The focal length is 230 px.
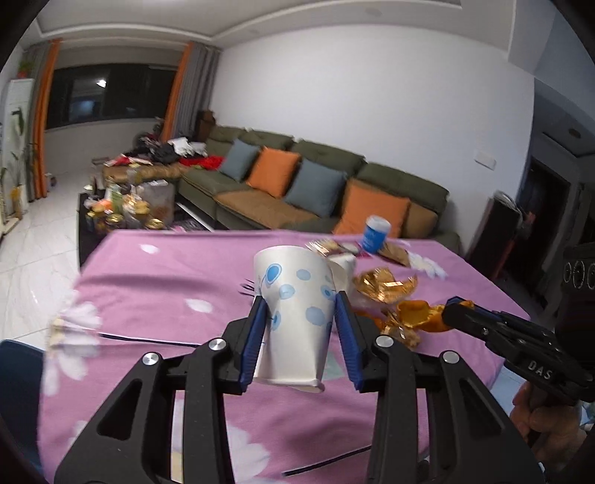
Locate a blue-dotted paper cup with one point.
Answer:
(297, 317)

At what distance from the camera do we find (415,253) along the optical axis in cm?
54.5

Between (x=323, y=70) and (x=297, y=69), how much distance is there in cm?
37.1

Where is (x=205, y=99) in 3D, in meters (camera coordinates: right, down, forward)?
(-1.597, -2.396, 3.087)

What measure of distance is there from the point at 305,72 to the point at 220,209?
175.7 centimetres

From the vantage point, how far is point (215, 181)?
1870 millimetres

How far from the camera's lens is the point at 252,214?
1.45 metres

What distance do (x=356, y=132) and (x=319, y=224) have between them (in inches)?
38.82

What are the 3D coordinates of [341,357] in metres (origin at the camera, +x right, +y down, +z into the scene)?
(0.046, 0.126, 0.222)

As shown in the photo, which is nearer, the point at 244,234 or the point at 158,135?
the point at 244,234

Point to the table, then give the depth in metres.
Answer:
(156, 275), 0.252 metres

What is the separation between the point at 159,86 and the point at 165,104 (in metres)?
0.45

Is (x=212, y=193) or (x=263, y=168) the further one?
(x=263, y=168)

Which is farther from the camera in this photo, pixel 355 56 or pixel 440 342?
pixel 355 56

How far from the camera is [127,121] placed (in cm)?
313.6

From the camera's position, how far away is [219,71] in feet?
9.57

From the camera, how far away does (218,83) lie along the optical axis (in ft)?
9.78

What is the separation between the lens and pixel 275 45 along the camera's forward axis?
7.075 ft

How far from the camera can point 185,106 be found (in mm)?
2877
